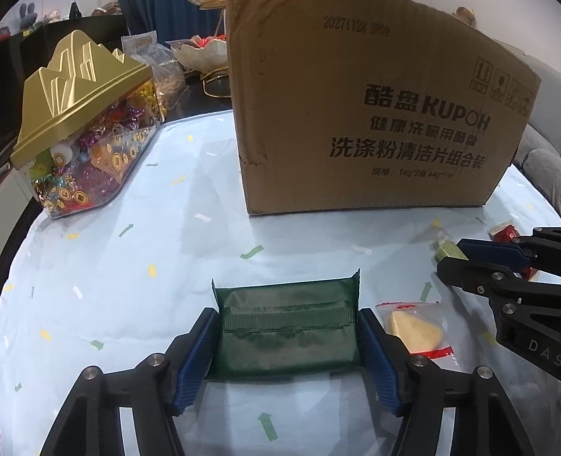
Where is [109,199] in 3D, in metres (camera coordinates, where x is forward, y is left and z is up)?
(0.198, 0.169, 0.032)

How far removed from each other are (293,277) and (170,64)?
0.583 m

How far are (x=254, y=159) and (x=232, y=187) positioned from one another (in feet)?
0.218

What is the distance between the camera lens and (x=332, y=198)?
0.164m

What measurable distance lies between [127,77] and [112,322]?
252mm

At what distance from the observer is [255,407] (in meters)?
0.090

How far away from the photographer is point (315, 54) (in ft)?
0.305

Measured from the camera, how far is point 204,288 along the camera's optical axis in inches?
5.32

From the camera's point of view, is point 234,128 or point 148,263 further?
point 234,128

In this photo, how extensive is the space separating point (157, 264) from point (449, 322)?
19.1 cm

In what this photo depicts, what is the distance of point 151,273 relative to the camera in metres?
0.143

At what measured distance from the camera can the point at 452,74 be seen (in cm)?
9.4

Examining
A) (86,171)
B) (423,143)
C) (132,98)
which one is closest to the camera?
(423,143)

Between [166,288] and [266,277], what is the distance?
0.062 m

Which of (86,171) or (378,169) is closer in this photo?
(378,169)

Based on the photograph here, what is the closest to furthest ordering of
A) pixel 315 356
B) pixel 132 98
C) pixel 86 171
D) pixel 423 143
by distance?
pixel 315 356 → pixel 423 143 → pixel 86 171 → pixel 132 98

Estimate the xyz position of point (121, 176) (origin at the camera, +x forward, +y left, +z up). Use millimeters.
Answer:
(209, 163, 56)

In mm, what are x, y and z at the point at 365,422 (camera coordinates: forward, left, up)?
(82, -40, -90)

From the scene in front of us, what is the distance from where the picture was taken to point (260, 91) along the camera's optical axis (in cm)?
10.6

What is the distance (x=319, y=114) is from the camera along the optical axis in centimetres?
11.8

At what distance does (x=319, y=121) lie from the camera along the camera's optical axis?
4.76 inches

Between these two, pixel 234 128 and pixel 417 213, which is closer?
pixel 417 213

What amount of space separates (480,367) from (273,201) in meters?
0.148
